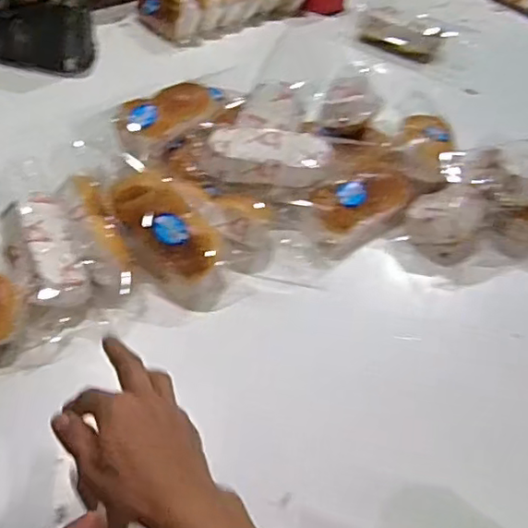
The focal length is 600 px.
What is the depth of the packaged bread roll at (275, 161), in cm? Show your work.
Edges: (200, 152), (333, 161)
Physical span ≈ 15.1 cm
Apparent span = √((333 - 200)² + (161 - 152)²) = 133 px
Depth = focal length × physical span / apparent span = 600 × 15.1 / 133 = 68.1 cm
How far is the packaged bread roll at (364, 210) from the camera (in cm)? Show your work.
Edges: (312, 238), (409, 178)
Physical span ≈ 13.1 cm
Apparent span = √((409 - 312)² + (238 - 178)²) = 114 px
Depth = focal length × physical span / apparent span = 600 × 13.1 / 114 = 68.9 cm
